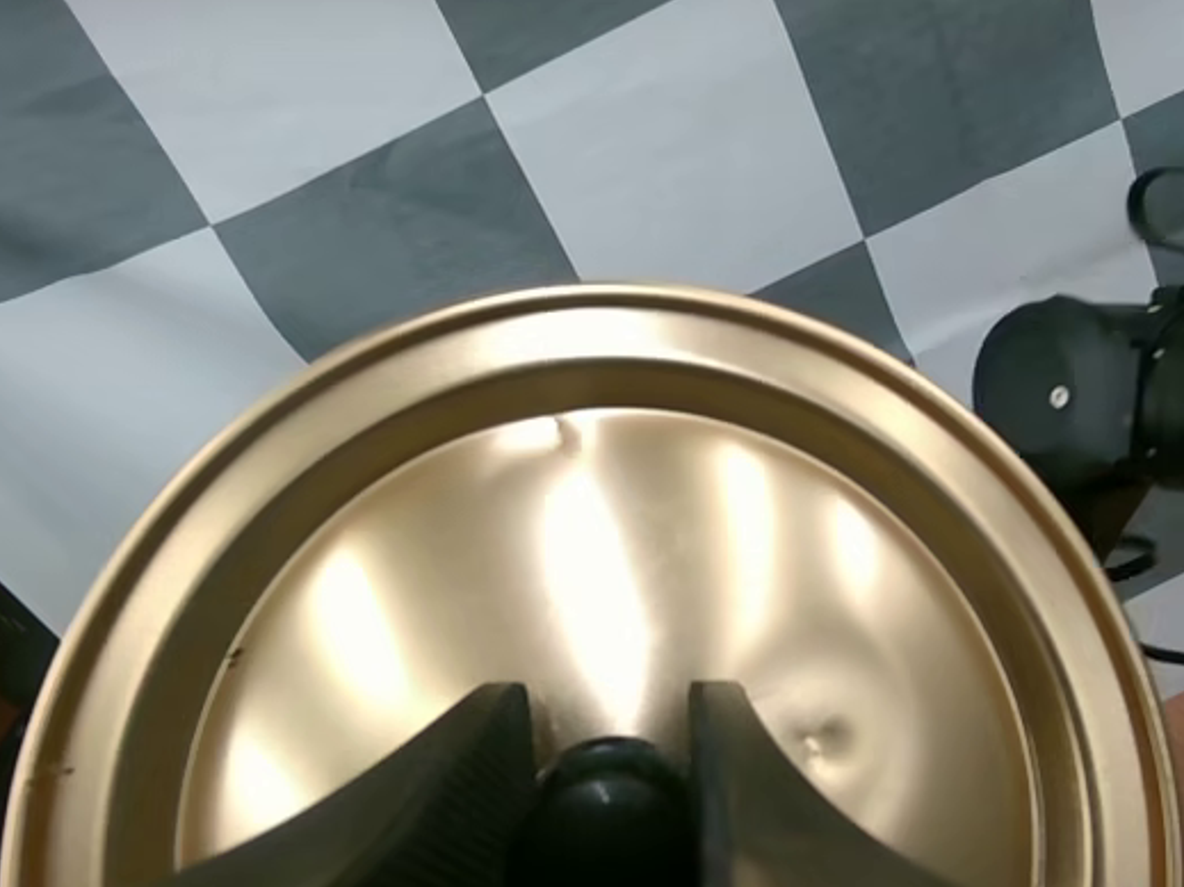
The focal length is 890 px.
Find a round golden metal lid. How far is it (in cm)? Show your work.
Pixel: (607, 495)
Edges: (96, 584), (1151, 686)
Size in the image = √((1151 − 96)² + (686 − 584)²) = 1060 px
Actual size ≈ 16.1 cm
Depth = focal length × actual size / size in the image = 890 × 16.1 / 1060 = 13.5 cm
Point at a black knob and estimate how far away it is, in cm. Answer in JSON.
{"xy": [603, 860], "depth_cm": 10.8}
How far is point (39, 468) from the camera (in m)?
0.49
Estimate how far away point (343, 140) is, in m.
0.46
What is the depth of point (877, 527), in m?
0.15
